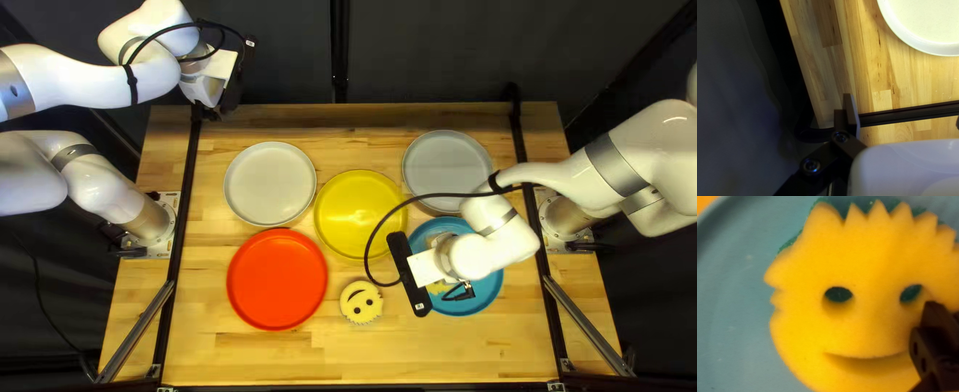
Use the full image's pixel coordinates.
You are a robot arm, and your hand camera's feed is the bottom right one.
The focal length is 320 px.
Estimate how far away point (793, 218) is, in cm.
16.3
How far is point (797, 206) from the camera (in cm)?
16.0
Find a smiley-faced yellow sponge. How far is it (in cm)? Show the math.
Position in the image: (854, 321)
Edge pixels: (803, 383), (918, 215)
Apparent size = sqrt((918 - 803)^2 + (383 - 215)^2) = 204 px
Real size: about 9.4 cm
Distance from the camera = focal length * real size / apparent size = 320 * 9.4 / 204 = 14.7 cm
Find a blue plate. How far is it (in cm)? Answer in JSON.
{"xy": [716, 332], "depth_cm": 19.3}
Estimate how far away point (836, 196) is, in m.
0.16
